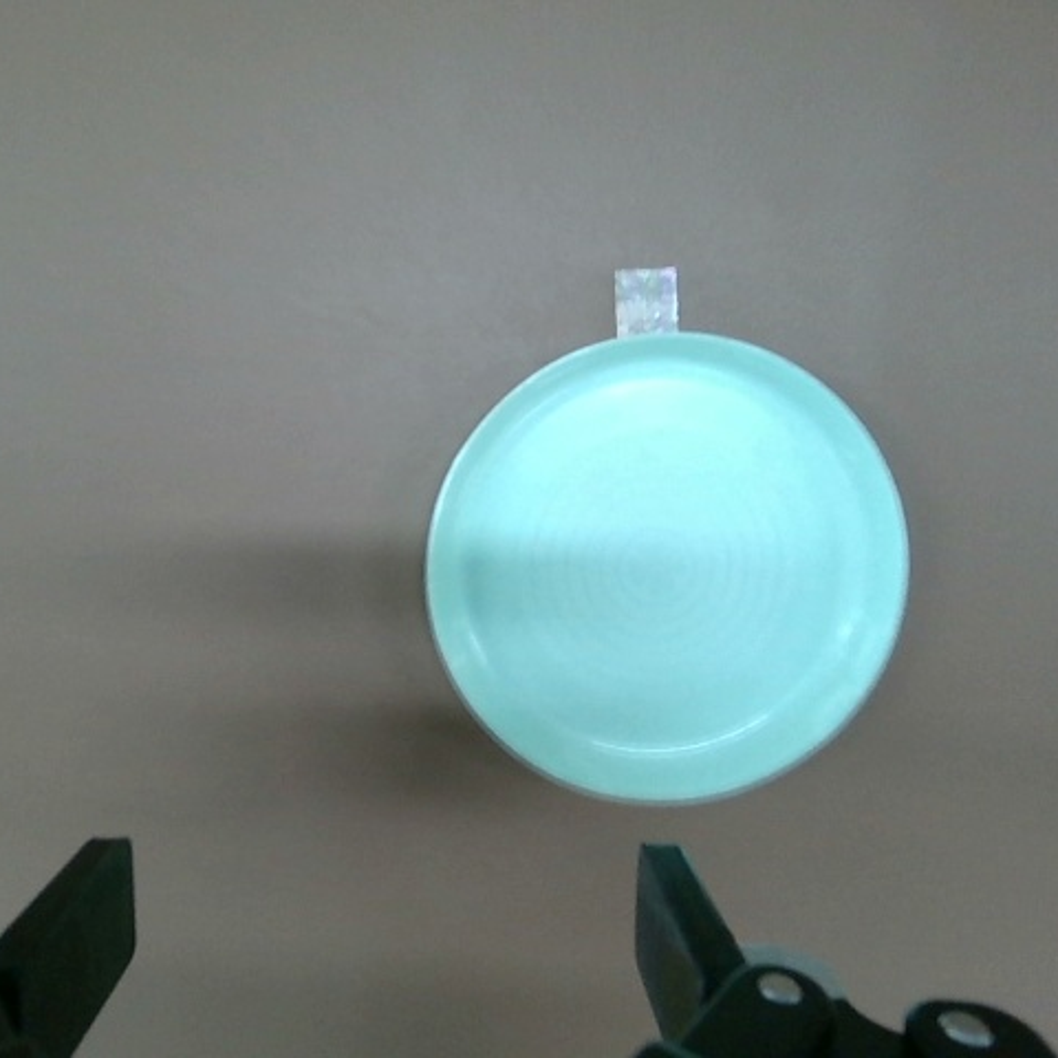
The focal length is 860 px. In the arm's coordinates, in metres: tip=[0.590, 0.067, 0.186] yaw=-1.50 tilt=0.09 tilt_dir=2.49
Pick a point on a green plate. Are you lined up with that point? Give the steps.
Green plate: pixel (666, 563)
Where the gripper would land: (442, 622)
Gap right in the image ≈ 0.091 m
Gap up in the image ≈ 0.022 m
Image right, in the arm's axes = (cos(yaw), sin(yaw)) = (cos(-1.50), sin(-1.50)) = (0.071, -0.997)
Image up, in the arm's axes = (-sin(yaw), cos(yaw)) = (0.997, 0.071)
Move = gap right × image right + gap up × image up = 0.091 × (0.071, -0.997) + 0.022 × (0.997, 0.071) = (0.028, -0.089) m
Target = tip + move = (0.590, 0.067) + (0.028, -0.089) = (0.618, -0.022) m
Length of the move = √(0.028² + (-0.089)²) = 0.093 m
Lined up (within 0.02 m)? 0.093 ≥ 0.02, so no
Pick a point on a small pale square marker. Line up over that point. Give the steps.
Small pale square marker: pixel (646, 292)
Where the gripper would land: (442, 622)
Gap right in the image ≈ 0.081 m
Gap up in the image ≈ 0.130 m
Image right, in the arm's axes = (cos(yaw), sin(yaw)) = (cos(-1.50), sin(-1.50)) = (0.071, -0.997)
Image up, in the arm's axes = (-sin(yaw), cos(yaw)) = (0.997, 0.071)
Move = gap right × image right + gap up × image up = 0.081 × (0.071, -0.997) + 0.130 × (0.997, 0.071) = (0.135, -0.072) m
Target = tip + move = (0.590, 0.067) + (0.135, -0.072) = (0.725, -0.005) m
Length of the move = √(0.135² + (-0.072)²) = 0.153 m
Lined up before the move (within 0.02 m)? 0.153 ≥ 0.02, so no
